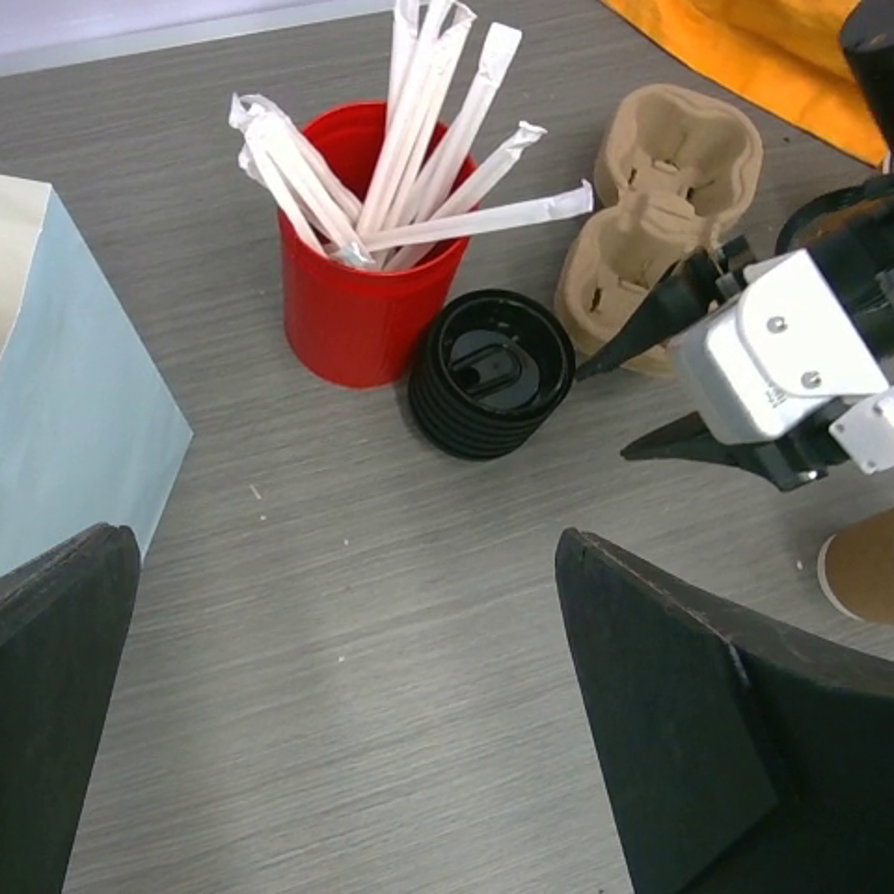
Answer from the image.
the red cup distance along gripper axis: 0.24 m
